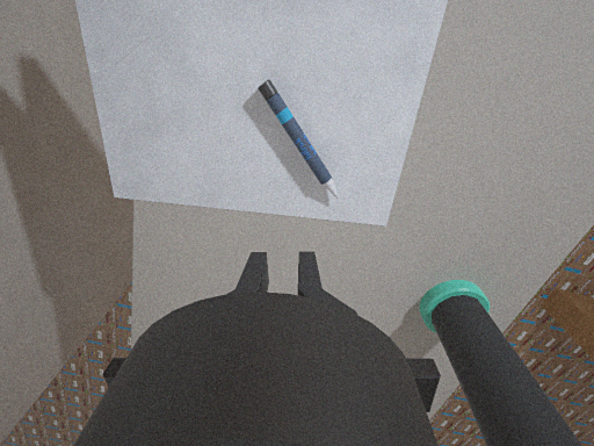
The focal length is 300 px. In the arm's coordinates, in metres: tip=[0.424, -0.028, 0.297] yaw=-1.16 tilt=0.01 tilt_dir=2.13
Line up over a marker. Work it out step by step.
Marker: pixel (296, 135)
Spot straight below the gripper: (298, 147)
Offset right in the picture ≈ -0.002 m
Offset up in the picture ≈ 0.013 m
Picture right, in the arm's axes = (cos(yaw), sin(yaw)) = (cos(-1.16), sin(-1.16)) = (0.399, -0.917)
Picture up, in the arm's axes = (-sin(yaw), cos(yaw)) = (0.917, 0.399)
Move = offset right × picture right + offset up × picture up = -0.002 × (0.399, -0.917) + 0.013 × (0.917, 0.399) = (0.011, 0.007) m
New position = tip + move = (0.424, -0.028) + (0.011, 0.007) = (0.435, -0.021) m
Length of the move = √(0.011² + 0.007²) = 0.013 m
Already lined up (within 0.02 m)? 0.013 < 0.02, so yes
